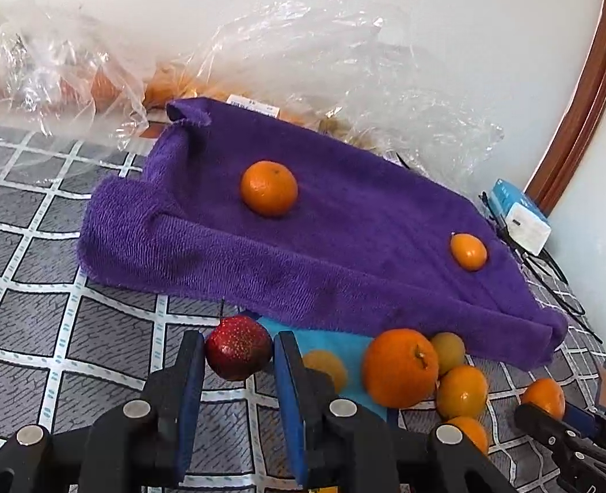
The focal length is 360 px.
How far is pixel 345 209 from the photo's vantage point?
1.005 feet

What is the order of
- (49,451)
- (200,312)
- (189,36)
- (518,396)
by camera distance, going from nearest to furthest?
(49,451)
(200,312)
(518,396)
(189,36)

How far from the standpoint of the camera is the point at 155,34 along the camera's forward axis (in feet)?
1.174

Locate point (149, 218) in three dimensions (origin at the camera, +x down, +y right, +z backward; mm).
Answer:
(-13, -67, -147)

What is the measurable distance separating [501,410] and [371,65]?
0.410 meters

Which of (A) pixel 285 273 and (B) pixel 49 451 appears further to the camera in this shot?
(A) pixel 285 273

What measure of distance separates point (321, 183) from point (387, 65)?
0.755 ft

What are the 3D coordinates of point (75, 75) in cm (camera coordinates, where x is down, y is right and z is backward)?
(-14.6, -18.2, -22.5)

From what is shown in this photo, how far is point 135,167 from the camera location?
22.6cm

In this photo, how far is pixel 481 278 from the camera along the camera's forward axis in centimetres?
32.3

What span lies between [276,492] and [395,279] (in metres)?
0.176

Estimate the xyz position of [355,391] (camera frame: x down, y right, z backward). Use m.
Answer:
(0.074, 0.029, -0.171)

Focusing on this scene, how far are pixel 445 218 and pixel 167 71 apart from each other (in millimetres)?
355

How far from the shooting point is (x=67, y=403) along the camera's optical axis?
10.2 cm

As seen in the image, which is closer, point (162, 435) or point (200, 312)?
point (162, 435)

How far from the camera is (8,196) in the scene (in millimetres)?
161

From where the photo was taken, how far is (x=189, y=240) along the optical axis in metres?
0.153

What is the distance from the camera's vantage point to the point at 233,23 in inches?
13.36

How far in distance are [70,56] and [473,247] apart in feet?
1.343

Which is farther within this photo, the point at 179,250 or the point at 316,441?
the point at 179,250

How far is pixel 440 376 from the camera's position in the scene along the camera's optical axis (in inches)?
7.79

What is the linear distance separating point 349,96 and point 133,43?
28.2 cm

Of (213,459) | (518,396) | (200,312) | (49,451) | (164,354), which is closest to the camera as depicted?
(49,451)
